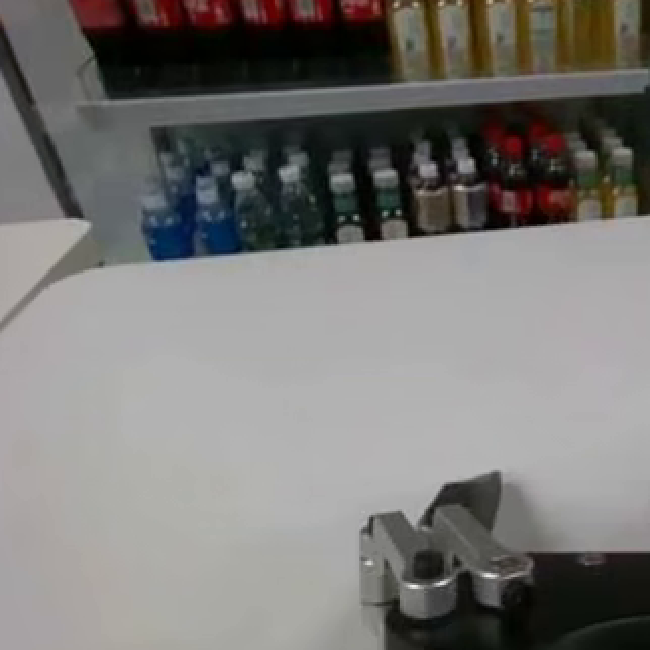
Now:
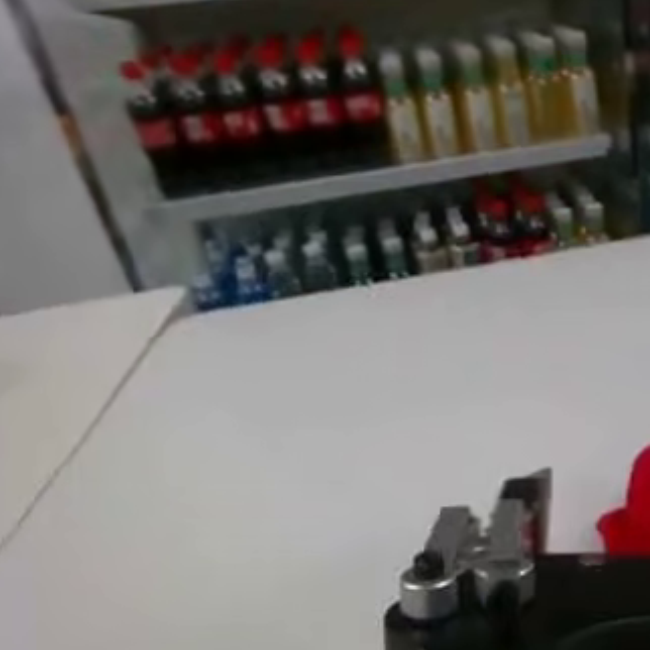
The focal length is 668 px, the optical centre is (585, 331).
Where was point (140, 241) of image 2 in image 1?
[74, 147]
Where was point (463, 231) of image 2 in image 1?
[469, 168]
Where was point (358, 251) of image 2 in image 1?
[344, 181]
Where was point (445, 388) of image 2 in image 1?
[493, 456]
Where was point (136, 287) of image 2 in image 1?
[68, 203]
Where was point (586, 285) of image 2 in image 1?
out of view
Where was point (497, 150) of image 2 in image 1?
[518, 75]
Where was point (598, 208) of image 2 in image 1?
[627, 155]
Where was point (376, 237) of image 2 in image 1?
[367, 166]
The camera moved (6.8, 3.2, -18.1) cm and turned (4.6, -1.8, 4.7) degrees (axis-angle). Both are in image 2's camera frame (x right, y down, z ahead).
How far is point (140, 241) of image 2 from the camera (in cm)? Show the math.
In image 1: (74, 147)
Lens distortion: too large to triangulate
Depth by eye ≈ 118.5 cm
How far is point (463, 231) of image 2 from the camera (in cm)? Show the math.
In image 1: (469, 168)
Lens distortion: small
Without the rotation = (469, 168) rotated by (-4.6, 1.8, -4.7) degrees = (482, 233)
Disparity in x = 482 − 463 = 19 px
Pixels from centre = 482 − 585 = -103 px
Depth = (focal length × move right − pixels from centre × move ahead) / disparity = (668 × 6.8 − (-103) × (-18.1)) / 19 = (4542.4 − 1864.3) / 19 = 2678.1 / 19 = 141.0 cm
